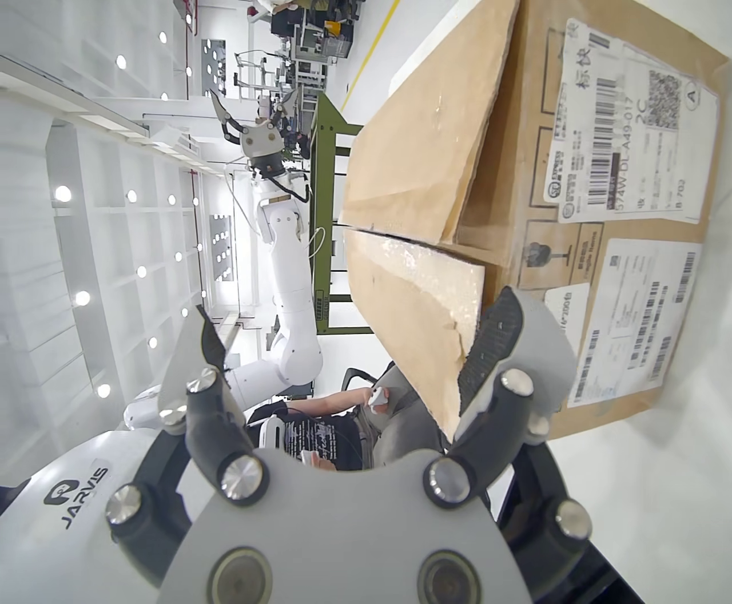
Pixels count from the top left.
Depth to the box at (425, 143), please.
The range from the camera to the box at (425, 143) is 16.2 centimeters.
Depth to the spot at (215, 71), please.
The range from the camera to the spot at (215, 71) is 523.2 centimeters.
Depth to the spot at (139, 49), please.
The range from the camera to the spot at (139, 49) is 438.5 centimeters.
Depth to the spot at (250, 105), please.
The range from the camera to the spot at (250, 105) is 494.7 centimeters.
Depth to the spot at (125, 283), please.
The range from the camera to the spot at (125, 283) is 485.7 centimeters.
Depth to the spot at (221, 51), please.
The range from the camera to the spot at (221, 51) is 511.9 centimeters.
